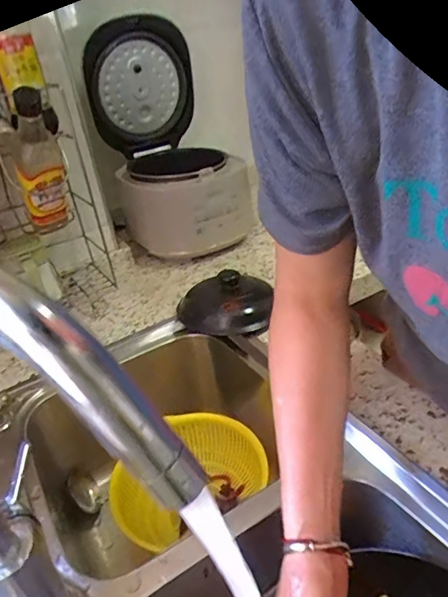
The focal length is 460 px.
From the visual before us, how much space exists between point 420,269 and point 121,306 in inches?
23.35

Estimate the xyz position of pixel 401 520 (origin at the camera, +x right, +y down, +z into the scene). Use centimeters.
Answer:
(17.3, 21.7, 45.2)

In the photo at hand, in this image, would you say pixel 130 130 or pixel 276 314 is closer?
pixel 276 314

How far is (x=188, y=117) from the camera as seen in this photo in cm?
104.2

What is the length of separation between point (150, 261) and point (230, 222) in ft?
0.583

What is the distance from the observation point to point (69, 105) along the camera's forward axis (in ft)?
2.302

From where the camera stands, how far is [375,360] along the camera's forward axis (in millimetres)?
614

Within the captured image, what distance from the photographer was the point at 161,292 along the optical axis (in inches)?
33.25

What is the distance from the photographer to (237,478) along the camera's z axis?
0.679m

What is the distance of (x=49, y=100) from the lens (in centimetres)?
66.4

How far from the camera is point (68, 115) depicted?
2.249 feet

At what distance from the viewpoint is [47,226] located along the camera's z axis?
28.81 inches

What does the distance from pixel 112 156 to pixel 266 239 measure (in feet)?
1.226

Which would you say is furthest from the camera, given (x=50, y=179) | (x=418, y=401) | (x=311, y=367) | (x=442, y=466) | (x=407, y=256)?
(x=50, y=179)

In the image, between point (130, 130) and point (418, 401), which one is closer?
point (418, 401)

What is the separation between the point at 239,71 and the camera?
1.065 meters

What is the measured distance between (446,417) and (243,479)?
0.301 metres

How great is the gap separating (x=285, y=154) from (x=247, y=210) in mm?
637

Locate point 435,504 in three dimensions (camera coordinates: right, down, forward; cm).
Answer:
(19.9, 19.4, 43.6)

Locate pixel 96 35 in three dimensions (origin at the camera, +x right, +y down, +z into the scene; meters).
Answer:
(-0.241, -0.497, 0.877)

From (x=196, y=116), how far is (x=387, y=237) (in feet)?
2.750

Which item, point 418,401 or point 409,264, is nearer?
point 409,264

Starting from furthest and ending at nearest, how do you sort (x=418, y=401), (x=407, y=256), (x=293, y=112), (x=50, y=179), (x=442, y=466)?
(x=50, y=179)
(x=418, y=401)
(x=442, y=466)
(x=407, y=256)
(x=293, y=112)
